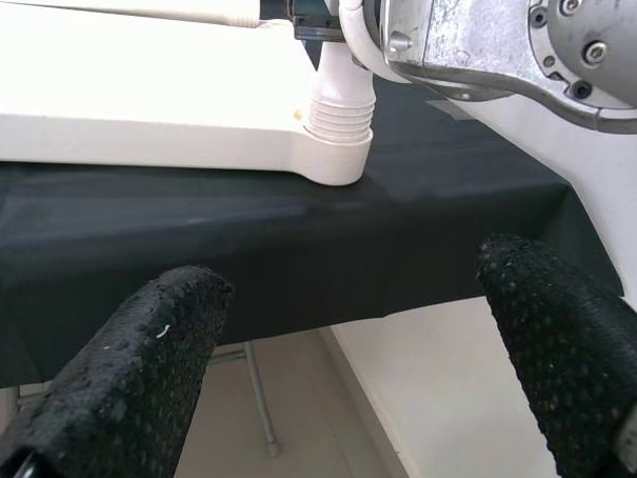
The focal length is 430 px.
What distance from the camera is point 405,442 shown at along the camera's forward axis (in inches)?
29.52

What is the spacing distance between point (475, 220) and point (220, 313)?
28.5 cm

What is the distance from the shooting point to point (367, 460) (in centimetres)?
82.2

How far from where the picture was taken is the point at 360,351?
79.4cm

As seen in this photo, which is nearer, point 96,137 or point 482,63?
point 482,63

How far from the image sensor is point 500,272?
8.9 centimetres

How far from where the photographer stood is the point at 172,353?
0.072m

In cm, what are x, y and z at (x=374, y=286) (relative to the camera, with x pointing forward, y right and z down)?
(32.9, 4.3, 3.7)

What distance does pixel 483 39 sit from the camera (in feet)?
0.456

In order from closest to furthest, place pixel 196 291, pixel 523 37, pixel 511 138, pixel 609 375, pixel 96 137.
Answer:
pixel 609 375
pixel 196 291
pixel 523 37
pixel 96 137
pixel 511 138

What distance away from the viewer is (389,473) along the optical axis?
2.642ft

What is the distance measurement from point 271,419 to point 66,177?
2.288 feet

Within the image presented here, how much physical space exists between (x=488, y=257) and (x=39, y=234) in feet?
0.748

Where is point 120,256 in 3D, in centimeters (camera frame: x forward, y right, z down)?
(24.3, -11.1, 1.0)

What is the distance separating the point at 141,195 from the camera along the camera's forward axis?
26.3 cm

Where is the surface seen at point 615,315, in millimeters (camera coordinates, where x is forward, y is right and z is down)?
(64, 45, 12)

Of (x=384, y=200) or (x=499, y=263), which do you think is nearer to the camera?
(x=499, y=263)

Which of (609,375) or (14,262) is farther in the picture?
(14,262)

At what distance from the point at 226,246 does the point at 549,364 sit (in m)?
0.209

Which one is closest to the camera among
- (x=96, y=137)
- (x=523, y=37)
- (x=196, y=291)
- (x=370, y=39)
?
(x=196, y=291)

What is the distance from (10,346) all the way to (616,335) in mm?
296

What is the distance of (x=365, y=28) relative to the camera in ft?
0.590

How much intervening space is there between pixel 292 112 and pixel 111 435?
0.911 ft
